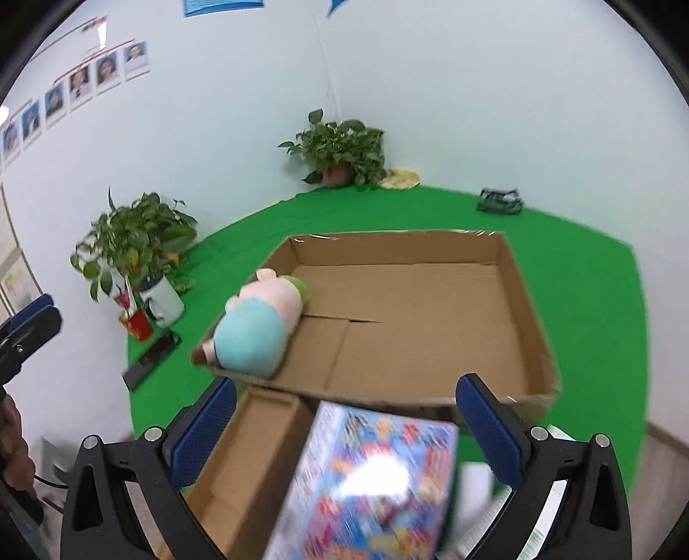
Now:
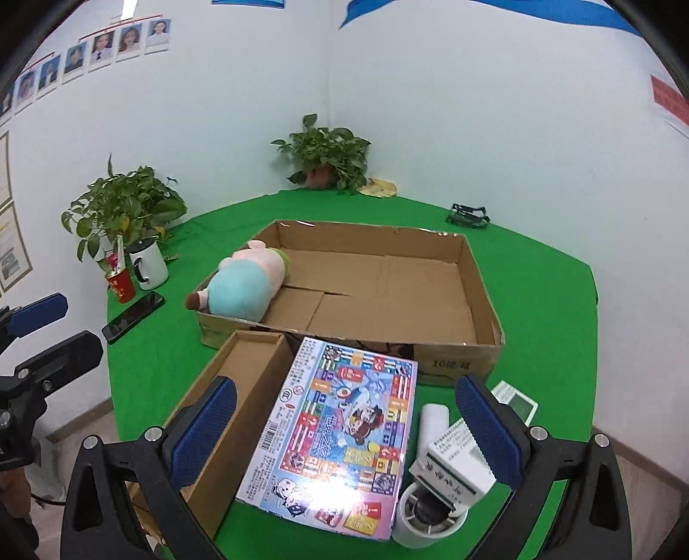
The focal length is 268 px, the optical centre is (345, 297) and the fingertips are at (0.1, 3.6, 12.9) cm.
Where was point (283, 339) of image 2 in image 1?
[298, 401]
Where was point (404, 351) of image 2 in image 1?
[441, 414]
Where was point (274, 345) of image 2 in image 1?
[290, 407]
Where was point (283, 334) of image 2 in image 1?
[297, 397]
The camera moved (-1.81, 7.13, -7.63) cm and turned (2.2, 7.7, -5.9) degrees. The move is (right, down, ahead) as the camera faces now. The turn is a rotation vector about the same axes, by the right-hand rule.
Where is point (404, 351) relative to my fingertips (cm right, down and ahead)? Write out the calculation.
In image 1: (441, 414)
Lens distortion: too large to triangulate
Depth by eye ≈ 37.3 cm
Right of the camera ≈ 8.5 cm
Down from the camera ≈ 7.8 cm
From the fingertips = (right, down, depth) - fingertips = (8.5, 7.8, 37.3) - (0.1, 3.6, 12.9) = (8.4, 4.2, 24.4) cm
Is that point where the fingertips would close? no
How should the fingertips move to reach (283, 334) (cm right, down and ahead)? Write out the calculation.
In image 1: (297, 397)
Lens distortion: small
Without the rotation = (297, 397) rotated by (-2.2, -7.7, 5.9) degrees = (246, 405)
Disparity in y = 405 - 334 = 71 px
Pixels from centre = 405 - 297 = 108 px
Depth = (focal length * move down - pixels from centre * move ahead) / disparity = (268 * 7.13 - 108 * (-7.63)) / 71 = (1910.84 - (-824.04)) / 71 = 2734.88 / 71 = 38.5 cm
Right of the camera ≈ -9.1 cm
Down from the camera ≈ 5.5 cm
From the fingertips = (right, down, depth) - fingertips = (-9.1, 5.5, 38.5) - (0.1, 3.6, 12.9) = (-9.2, 1.9, 25.6) cm
Is that point where the fingertips would close? no
